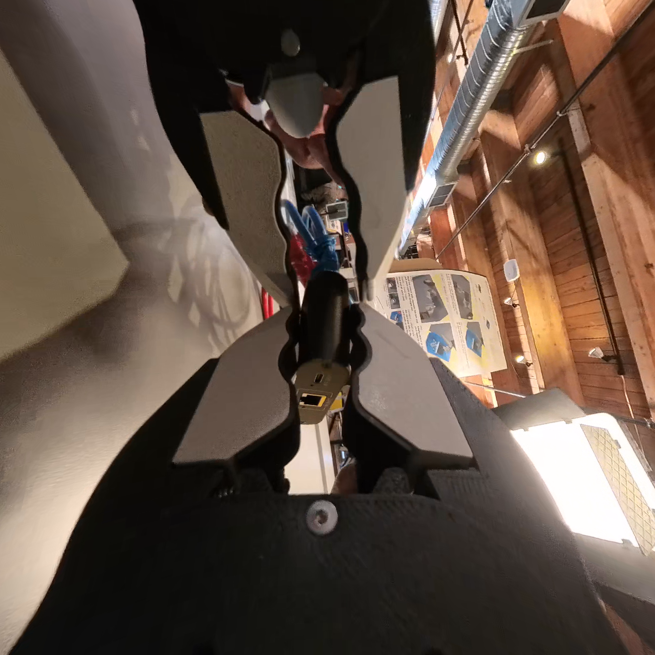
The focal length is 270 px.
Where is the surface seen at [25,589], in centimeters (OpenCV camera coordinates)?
(-8.1, 7.0, 7.4)

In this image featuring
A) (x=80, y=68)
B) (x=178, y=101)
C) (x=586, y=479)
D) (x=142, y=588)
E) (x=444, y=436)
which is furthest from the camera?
(x=586, y=479)

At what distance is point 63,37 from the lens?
113 millimetres

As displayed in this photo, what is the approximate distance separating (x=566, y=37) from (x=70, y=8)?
3737 mm

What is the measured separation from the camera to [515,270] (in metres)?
3.251

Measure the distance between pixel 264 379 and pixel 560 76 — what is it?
12.188ft

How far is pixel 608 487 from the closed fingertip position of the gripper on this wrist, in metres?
0.668

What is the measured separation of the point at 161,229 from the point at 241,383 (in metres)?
0.124

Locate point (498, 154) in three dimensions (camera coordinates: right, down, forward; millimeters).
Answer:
(2175, -2192, 3486)

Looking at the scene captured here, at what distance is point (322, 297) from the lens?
123 mm

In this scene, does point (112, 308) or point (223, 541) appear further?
point (112, 308)

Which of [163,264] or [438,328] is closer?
[163,264]

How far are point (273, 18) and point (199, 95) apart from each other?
33mm

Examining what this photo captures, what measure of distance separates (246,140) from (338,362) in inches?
3.58

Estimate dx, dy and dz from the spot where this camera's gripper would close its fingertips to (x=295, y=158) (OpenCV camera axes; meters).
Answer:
(-0.017, -0.086, 0.009)

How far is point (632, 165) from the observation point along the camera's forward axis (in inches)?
83.02

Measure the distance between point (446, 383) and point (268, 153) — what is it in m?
0.105

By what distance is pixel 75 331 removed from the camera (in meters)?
0.098

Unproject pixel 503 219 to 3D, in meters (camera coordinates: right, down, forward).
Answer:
(2.206, -1.356, 3.441)

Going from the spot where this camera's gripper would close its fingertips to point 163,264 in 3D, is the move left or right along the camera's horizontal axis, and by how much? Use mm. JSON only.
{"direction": "left", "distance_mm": 91}

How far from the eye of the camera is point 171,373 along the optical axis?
146 millimetres

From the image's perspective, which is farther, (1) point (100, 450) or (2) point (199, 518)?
(1) point (100, 450)

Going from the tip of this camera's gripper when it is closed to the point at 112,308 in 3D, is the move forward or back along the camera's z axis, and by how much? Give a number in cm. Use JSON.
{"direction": "back", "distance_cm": 2.9}

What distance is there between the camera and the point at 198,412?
2.92 inches

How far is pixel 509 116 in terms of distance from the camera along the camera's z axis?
351.1 centimetres

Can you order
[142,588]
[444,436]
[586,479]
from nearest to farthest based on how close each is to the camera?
[142,588] < [444,436] < [586,479]

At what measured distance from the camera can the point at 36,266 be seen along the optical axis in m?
0.089
